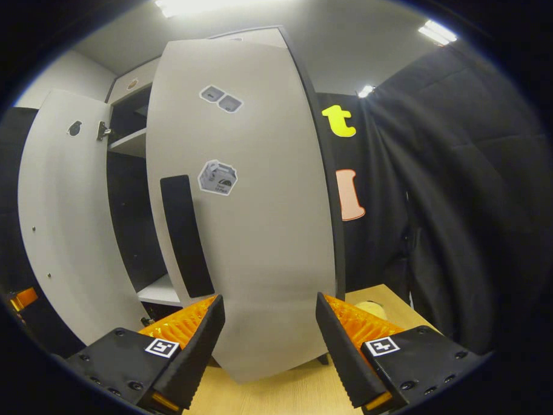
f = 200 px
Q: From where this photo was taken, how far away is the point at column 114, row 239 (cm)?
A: Its depth is about 35.2 cm.
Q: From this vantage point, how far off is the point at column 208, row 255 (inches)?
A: Approximately 10.6 in.
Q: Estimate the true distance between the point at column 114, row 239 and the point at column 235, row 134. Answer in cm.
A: The distance is about 41.1 cm.
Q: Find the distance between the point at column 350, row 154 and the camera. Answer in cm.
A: The point at column 350, row 154 sits about 100.1 cm away.
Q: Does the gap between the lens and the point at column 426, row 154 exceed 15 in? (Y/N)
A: Y
